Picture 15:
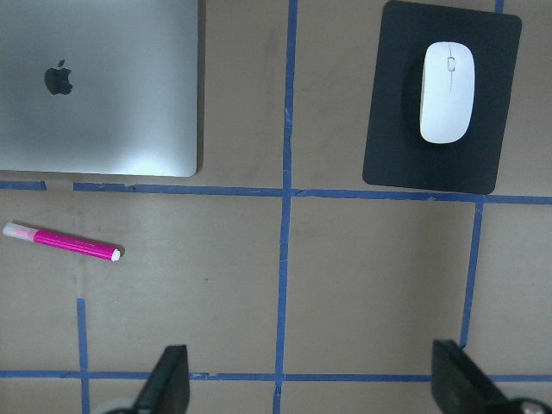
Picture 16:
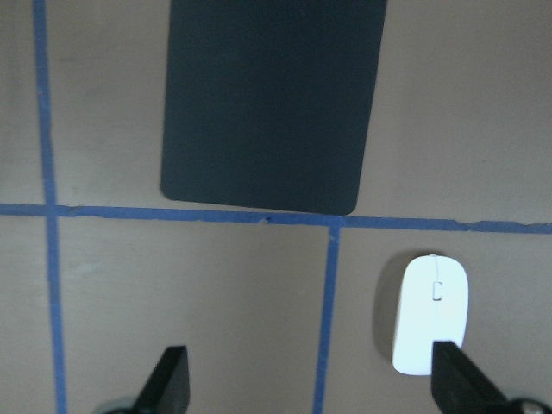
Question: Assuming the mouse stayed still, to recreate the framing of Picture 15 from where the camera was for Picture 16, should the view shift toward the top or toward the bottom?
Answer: Toward the bottom.

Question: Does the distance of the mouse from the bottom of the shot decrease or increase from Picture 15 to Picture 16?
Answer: Decrease.

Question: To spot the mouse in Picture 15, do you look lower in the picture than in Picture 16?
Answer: No.

